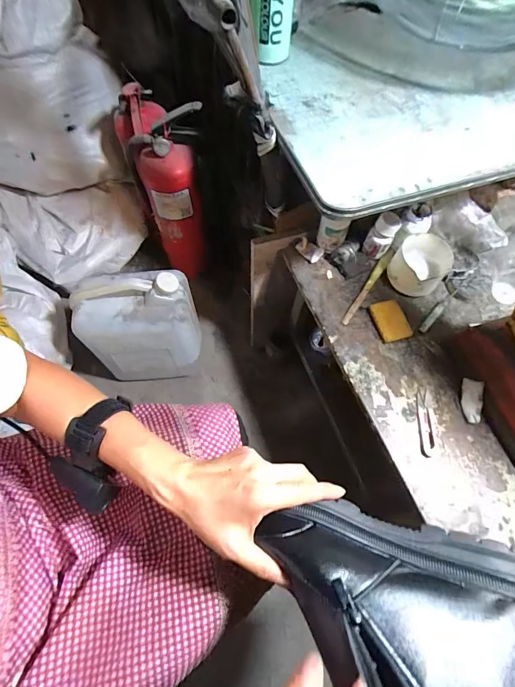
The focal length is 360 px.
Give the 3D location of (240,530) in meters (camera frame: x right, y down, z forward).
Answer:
(-0.013, 0.150, 0.287)

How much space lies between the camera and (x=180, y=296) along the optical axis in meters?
0.727

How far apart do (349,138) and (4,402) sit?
0.539 metres

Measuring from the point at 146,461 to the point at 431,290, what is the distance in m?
0.545

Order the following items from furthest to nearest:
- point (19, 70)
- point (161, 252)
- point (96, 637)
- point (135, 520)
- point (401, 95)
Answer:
1. point (161, 252)
2. point (19, 70)
3. point (401, 95)
4. point (135, 520)
5. point (96, 637)

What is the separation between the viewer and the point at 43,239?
0.954 m

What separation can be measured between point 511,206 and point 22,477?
821 mm

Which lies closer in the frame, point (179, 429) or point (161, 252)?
point (179, 429)

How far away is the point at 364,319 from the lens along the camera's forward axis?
60.5 cm

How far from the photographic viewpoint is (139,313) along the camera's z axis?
71.3 cm

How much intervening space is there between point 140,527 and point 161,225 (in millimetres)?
726

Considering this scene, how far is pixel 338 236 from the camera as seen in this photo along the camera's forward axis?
617 mm

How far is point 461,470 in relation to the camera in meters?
0.502

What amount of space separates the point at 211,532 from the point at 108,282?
56.3 cm

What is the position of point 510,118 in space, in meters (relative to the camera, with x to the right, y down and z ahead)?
(0.381, -0.339, 0.539)

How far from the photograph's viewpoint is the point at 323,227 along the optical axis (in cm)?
60.8

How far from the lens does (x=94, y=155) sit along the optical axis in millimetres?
912

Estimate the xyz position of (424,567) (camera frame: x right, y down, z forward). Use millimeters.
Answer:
(134, 179, 287)

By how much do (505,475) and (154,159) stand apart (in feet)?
2.792

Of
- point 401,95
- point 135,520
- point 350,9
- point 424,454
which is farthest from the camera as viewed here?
point 350,9

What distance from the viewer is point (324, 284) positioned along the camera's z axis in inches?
24.79

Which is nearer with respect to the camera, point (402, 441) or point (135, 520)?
point (135, 520)

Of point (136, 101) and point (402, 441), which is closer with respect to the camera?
point (402, 441)
